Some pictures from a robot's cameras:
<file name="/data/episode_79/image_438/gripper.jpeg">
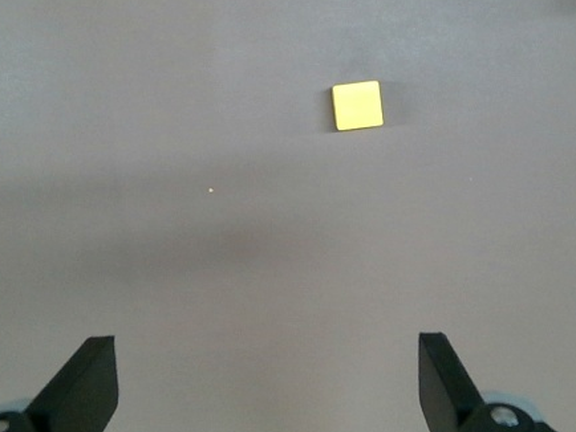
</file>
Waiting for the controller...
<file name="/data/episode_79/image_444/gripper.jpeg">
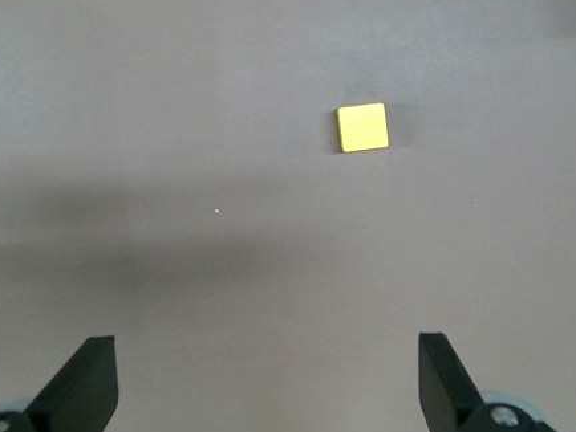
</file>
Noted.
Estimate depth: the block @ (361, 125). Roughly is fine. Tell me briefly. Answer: Around 0.57 metres.
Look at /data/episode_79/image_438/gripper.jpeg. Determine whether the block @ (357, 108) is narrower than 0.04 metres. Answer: No
